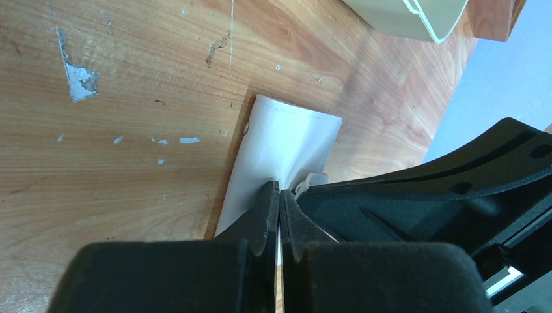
Q1. Is the surface at [277, 101] farther from the camera than the surface at [12, 167]? Return a boolean.
A1. True

Q2. Can you measure the surface at [345, 14] to the surface at [21, 266]? Answer in a sentence.
A2. A string stretched from the surface at [345, 14] to the surface at [21, 266] would measure 17.7 cm.

Q3. I want to know how far the surface at [21, 266] is from the camera. Answer in a sentence.
A3. Measured from the camera, the surface at [21, 266] is 8.1 cm away.

